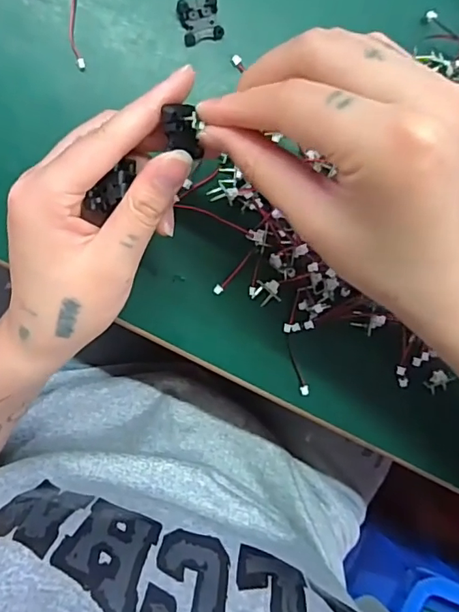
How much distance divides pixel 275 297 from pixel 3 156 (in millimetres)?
170

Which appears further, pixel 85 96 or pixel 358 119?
pixel 85 96

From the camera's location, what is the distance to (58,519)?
10.44 inches

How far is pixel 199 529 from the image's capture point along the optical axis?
0.308 metres

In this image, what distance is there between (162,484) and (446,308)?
0.775ft

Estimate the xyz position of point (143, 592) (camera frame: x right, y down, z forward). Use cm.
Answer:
(-4.4, 13.3, 25.2)

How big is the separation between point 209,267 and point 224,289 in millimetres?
15

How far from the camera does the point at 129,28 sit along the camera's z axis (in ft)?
0.854

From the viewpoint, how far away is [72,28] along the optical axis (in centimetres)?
25.4

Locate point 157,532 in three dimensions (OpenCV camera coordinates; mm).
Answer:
(-44, 124, 296)

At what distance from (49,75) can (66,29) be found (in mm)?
26

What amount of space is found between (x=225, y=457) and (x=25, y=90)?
0.315 metres

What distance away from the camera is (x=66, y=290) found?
0.216 m

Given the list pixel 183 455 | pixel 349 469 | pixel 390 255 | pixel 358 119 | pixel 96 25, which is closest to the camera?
pixel 358 119

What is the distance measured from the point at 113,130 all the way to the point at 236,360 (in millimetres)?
152

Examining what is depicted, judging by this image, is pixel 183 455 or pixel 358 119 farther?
pixel 183 455

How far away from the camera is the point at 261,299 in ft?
0.979

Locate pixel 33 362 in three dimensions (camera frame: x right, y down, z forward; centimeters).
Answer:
(-9.7, 2.6, 24.0)

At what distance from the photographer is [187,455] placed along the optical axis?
0.415 meters

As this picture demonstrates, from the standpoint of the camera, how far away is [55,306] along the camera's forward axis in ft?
0.716

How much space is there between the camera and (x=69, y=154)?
0.652 ft

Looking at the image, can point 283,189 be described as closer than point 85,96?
Yes

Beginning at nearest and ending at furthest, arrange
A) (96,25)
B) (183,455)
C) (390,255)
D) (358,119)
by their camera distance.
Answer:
(358,119) → (390,255) → (96,25) → (183,455)
